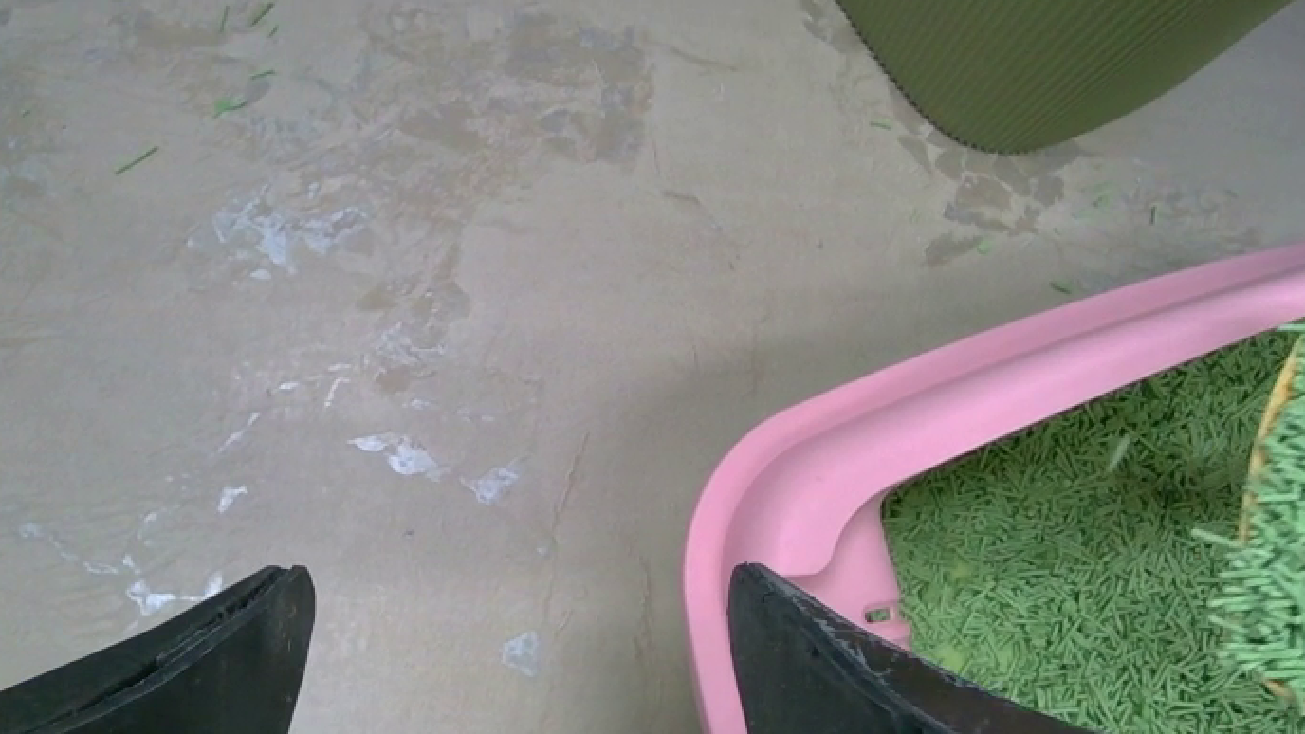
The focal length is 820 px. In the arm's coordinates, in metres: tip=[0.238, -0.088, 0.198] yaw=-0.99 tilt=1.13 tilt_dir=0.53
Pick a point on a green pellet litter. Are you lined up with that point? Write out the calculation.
Green pellet litter: pixel (1059, 571)
Going straight down, the gripper lands at: (492, 645)
Gap right in the picture ~ 0.234 m
Gap up in the picture ~ 0.029 m
Picture right, in the arm's axes = (cos(yaw), sin(yaw)) = (cos(-0.99), sin(-0.99)) = (0.549, -0.836)
Picture up, in the arm's axes = (-sin(yaw), cos(yaw)) = (0.836, 0.549)
Move = gap right * picture right + gap up * picture up = 0.234 * (0.549, -0.836) + 0.029 * (0.836, 0.549) = (0.153, -0.180) m
Goal = tip + move = (0.238, -0.088) + (0.153, -0.180) = (0.391, -0.268) m
Length of the move = sqrt(0.153**2 + (-0.180)**2) = 0.236 m
Lined up (within 0.02 m)? 0.236 >= 0.02, so no
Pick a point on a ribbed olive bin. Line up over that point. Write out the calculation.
Ribbed olive bin: pixel (1019, 59)
Going straight down, the gripper lands at: (492, 645)
Gap right in the picture ~ 0.223 m
Gap up in the picture ~ 0.246 m
Picture right, in the arm's axes = (cos(yaw), sin(yaw)) = (cos(-0.99), sin(-0.99)) = (0.549, -0.836)
Picture up, in the arm's axes = (-sin(yaw), cos(yaw)) = (0.836, 0.549)
Move = gap right * picture right + gap up * picture up = 0.223 * (0.549, -0.836) + 0.246 * (0.836, 0.549) = (0.328, -0.051) m
Goal = tip + move = (0.238, -0.088) + (0.328, -0.051) = (0.566, -0.139) m
Length of the move = sqrt(0.328**2 + (-0.051)**2) = 0.332 m
Lined up to begin with (within 0.02 m)? 0.332 >= 0.02, so no
